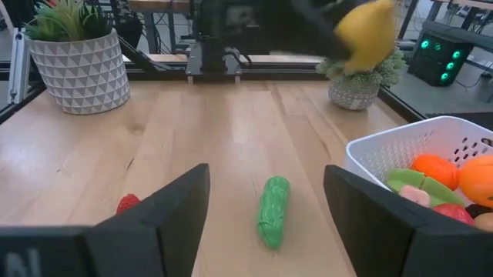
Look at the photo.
In which lateral direction, left or right, does the cucumber at pixel (269, 223) sit relative to the gripper? Tell me briefly.
Answer: Right, judging by the image.
In the tool frame, where vertically is the cucumber at pixel (269, 223) compared with the gripper's line of pointing? Roughly is fine. Tell me briefly.
Answer: About 5 inches down.
How much more must the gripper move forward for its fingers to be level with the cucumber at pixel (269, 223)? Roughly is fine. Tell me briefly.
Answer: 4 inches.
